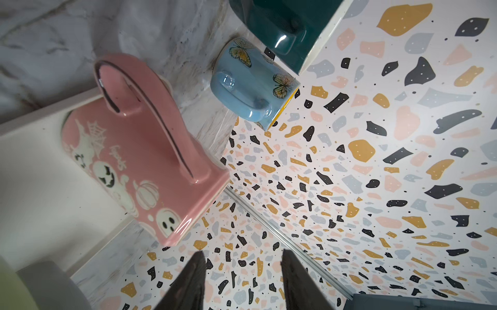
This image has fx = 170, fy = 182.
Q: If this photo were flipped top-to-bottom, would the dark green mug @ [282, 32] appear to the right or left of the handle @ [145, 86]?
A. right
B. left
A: A
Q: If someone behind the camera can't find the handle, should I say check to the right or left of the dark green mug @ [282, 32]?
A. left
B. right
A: A
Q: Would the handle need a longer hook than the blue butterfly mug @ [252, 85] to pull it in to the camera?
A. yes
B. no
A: B
